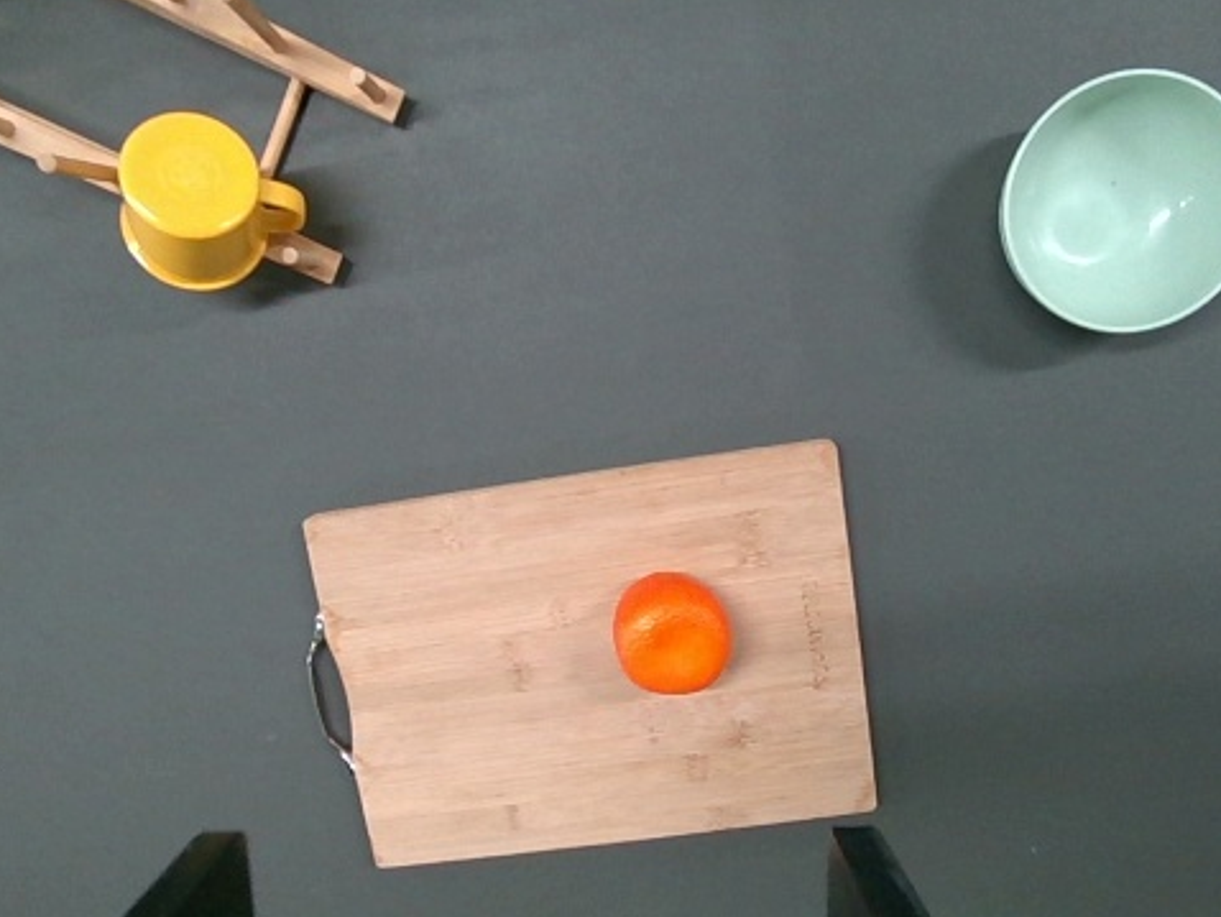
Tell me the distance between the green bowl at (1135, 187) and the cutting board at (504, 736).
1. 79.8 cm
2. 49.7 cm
2.
